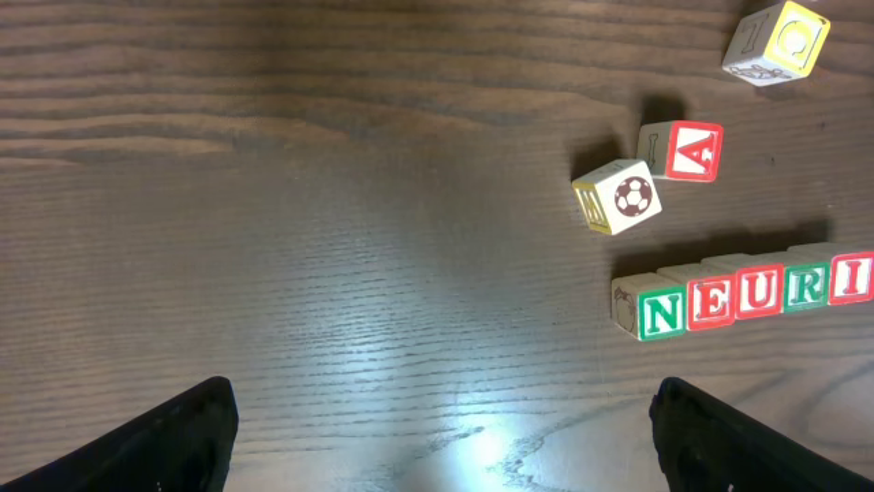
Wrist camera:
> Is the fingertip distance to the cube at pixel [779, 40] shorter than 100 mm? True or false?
false
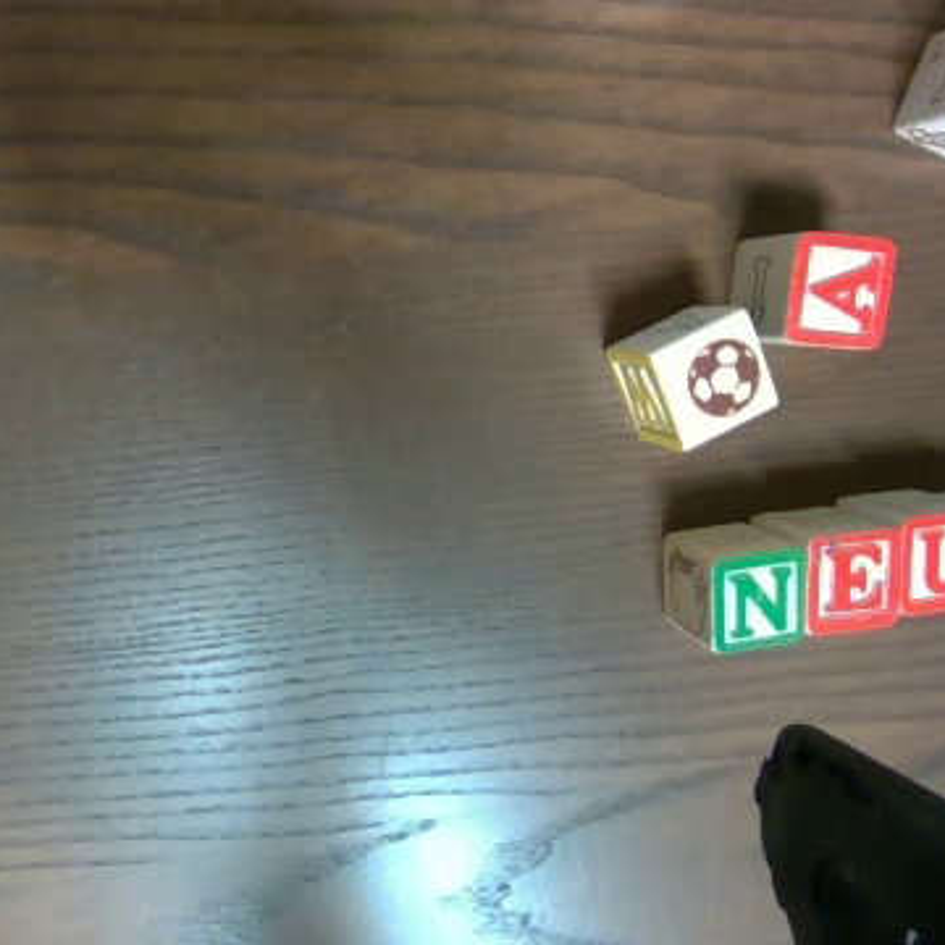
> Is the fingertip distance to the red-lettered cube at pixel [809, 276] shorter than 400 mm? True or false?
true
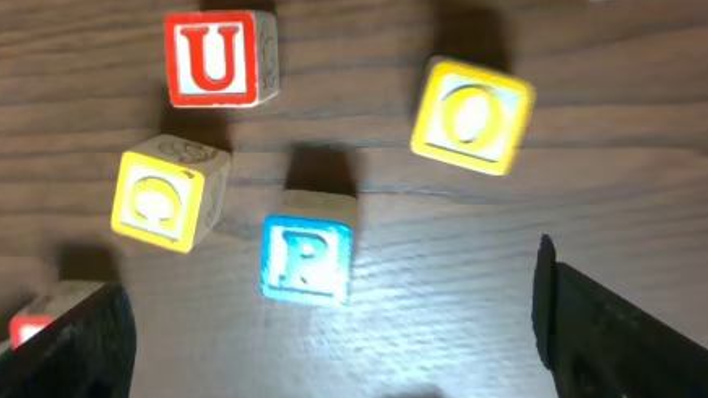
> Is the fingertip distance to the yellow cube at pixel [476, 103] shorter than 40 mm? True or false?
false
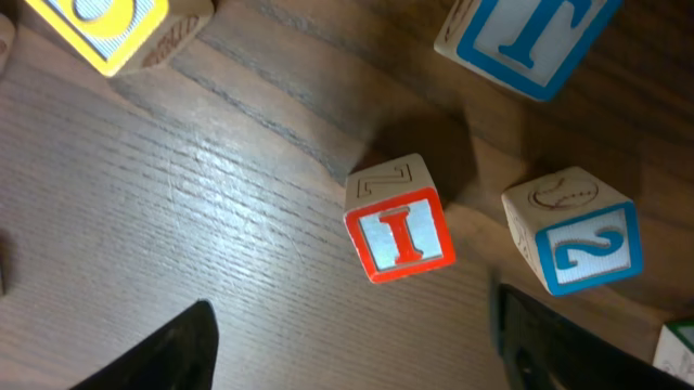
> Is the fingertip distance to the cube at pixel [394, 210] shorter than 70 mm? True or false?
true
